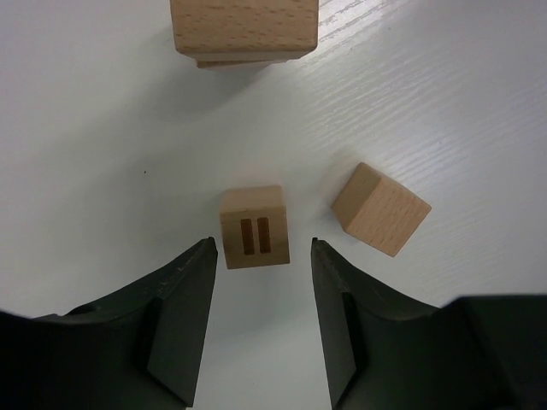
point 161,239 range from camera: 18.1 cm
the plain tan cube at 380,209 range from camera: 15.0 cm
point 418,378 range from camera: 4.5 cm
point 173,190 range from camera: 17.1 cm
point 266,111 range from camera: 16.0 cm
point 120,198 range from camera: 17.1 cm
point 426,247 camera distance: 19.1 cm
